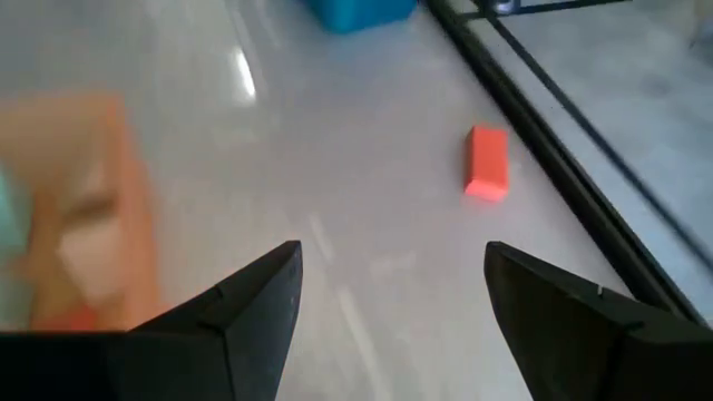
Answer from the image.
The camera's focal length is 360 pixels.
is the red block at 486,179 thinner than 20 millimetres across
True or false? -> False
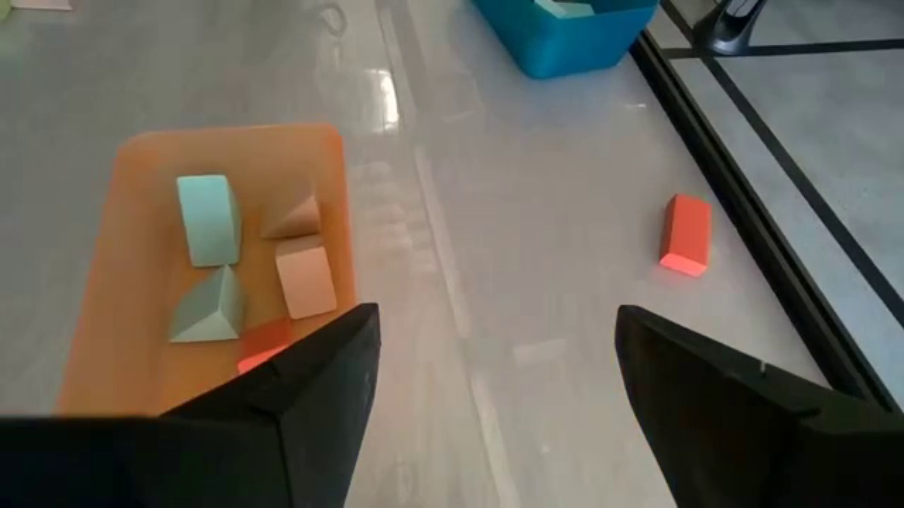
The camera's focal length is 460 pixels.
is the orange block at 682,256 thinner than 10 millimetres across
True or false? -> False
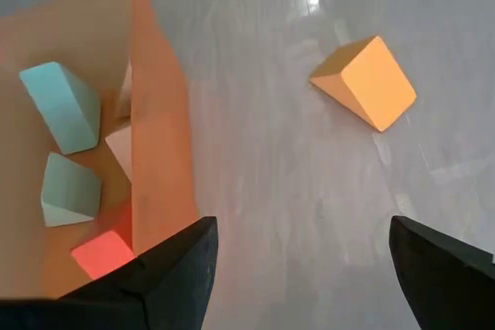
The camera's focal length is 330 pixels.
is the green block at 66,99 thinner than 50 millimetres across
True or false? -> True
